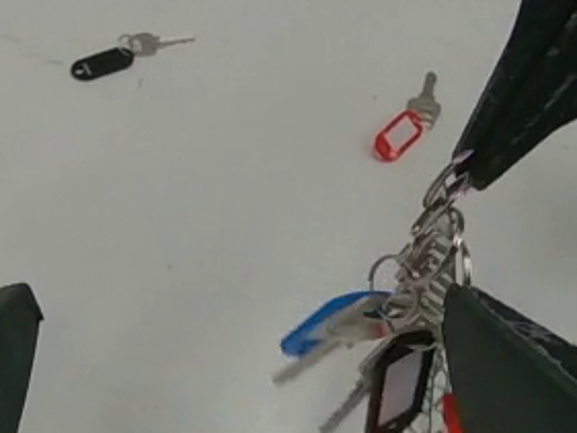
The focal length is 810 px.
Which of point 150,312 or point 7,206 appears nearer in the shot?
point 150,312

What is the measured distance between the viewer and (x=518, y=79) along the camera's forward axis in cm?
20.9

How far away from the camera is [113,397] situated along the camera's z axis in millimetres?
443

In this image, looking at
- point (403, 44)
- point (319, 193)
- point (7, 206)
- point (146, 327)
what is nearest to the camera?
point (146, 327)

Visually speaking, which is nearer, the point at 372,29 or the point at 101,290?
the point at 101,290

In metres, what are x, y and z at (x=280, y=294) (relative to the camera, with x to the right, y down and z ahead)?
(-0.005, 0.048, 0.496)

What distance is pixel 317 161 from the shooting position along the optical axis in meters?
0.564

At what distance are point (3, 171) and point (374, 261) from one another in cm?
25.1

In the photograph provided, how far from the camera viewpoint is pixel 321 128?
1.910 ft

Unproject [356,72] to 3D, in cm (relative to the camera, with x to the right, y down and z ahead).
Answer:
(5.1, -11.0, 62.2)

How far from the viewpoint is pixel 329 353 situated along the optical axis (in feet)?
1.559

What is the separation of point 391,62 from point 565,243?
0.193m

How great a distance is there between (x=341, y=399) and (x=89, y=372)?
0.471 ft

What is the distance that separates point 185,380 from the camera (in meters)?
0.455

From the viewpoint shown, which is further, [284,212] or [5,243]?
[284,212]

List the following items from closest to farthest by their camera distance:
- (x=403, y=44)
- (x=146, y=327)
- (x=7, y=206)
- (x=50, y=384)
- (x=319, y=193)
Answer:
(x=50, y=384) < (x=146, y=327) < (x=7, y=206) < (x=319, y=193) < (x=403, y=44)

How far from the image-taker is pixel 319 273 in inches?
20.03

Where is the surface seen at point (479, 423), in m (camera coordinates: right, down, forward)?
(0.031, 0.034, 0.133)

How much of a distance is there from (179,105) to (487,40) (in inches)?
10.31

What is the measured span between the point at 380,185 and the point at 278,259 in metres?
0.096

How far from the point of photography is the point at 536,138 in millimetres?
217

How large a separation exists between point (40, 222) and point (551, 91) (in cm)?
37.6

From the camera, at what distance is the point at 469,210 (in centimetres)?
55.3
